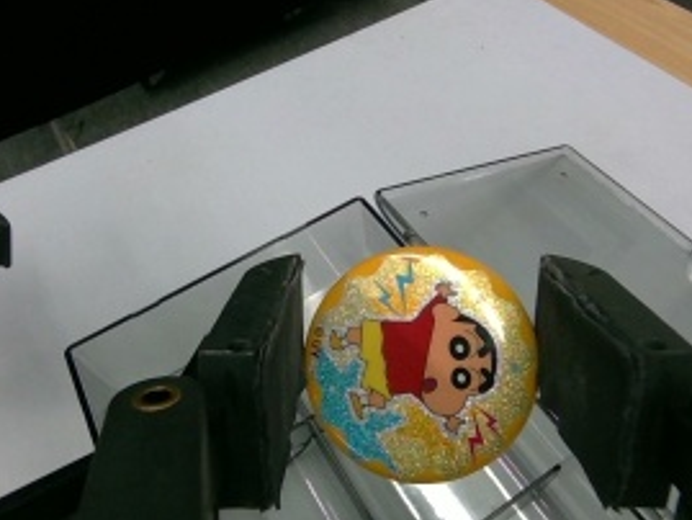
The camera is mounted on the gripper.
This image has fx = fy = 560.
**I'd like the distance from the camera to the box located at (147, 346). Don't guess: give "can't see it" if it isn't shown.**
8.5 inches.

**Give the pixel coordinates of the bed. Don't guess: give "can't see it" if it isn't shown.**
can't see it

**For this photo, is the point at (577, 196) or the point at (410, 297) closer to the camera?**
The point at (410, 297).

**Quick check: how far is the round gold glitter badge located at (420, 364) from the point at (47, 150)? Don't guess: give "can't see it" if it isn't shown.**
54.2 inches.

